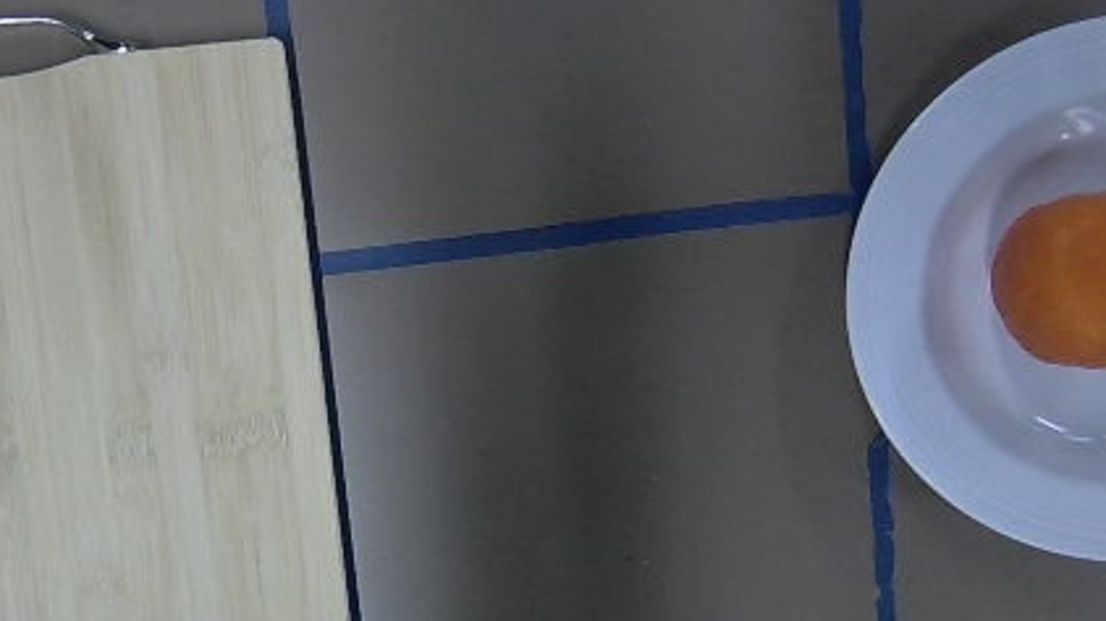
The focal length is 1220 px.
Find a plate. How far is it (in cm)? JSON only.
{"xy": [1081, 462], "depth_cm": 52.9}
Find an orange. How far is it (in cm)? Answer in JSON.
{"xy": [1094, 268], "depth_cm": 47.0}
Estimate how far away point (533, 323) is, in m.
0.53
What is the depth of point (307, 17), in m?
0.51
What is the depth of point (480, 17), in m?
0.51
